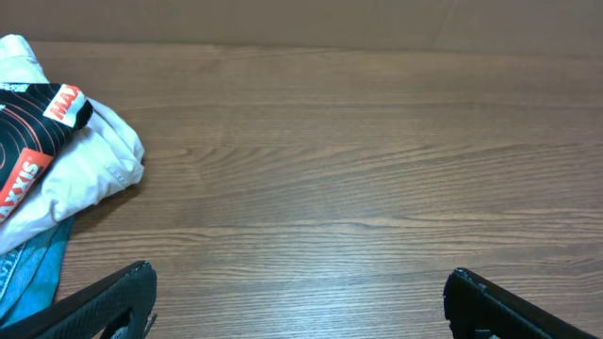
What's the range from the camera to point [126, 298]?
8.0 centimeters
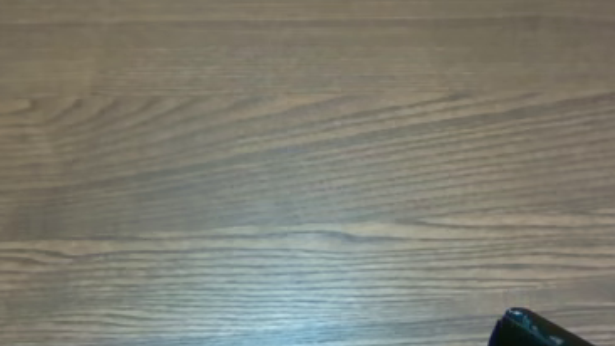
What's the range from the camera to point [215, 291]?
35.8 centimeters
